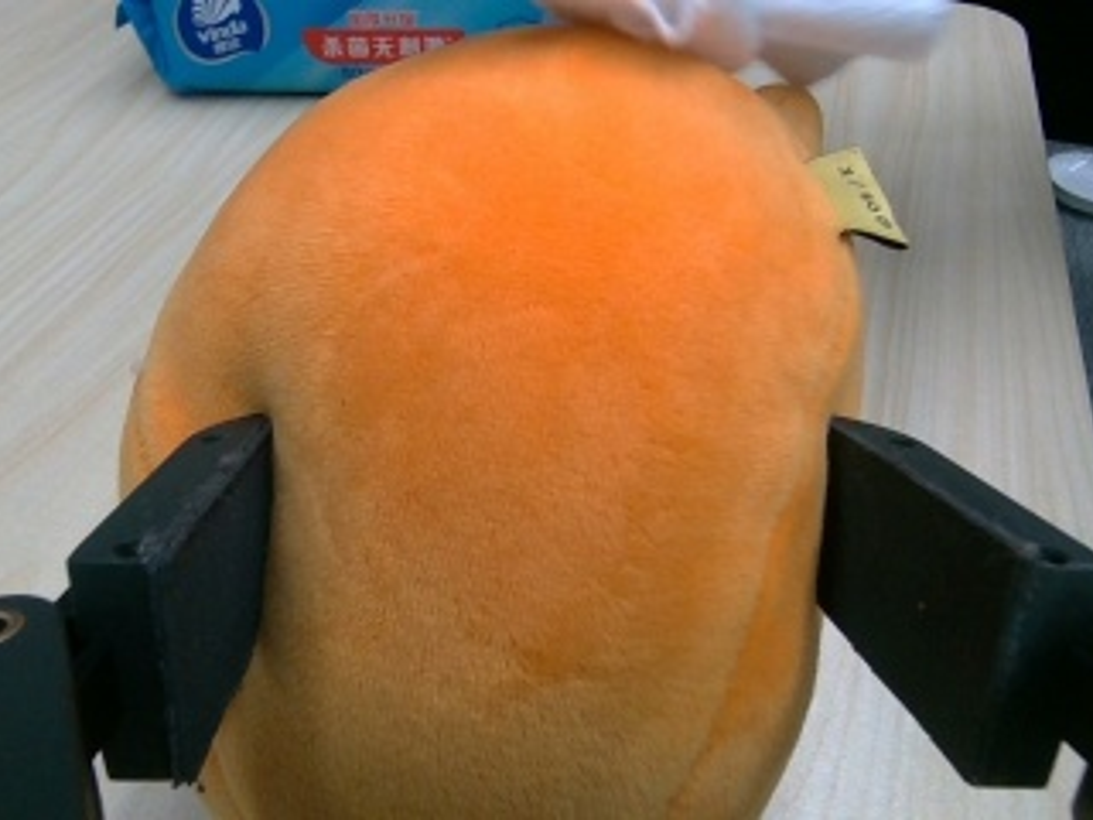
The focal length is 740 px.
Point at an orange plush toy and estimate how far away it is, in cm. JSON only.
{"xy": [517, 292], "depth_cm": 7.8}
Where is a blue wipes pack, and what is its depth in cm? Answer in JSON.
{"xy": [278, 46], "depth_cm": 28.3}
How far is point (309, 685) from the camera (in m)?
0.08
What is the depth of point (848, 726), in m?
0.15
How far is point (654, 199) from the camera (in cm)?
8.2
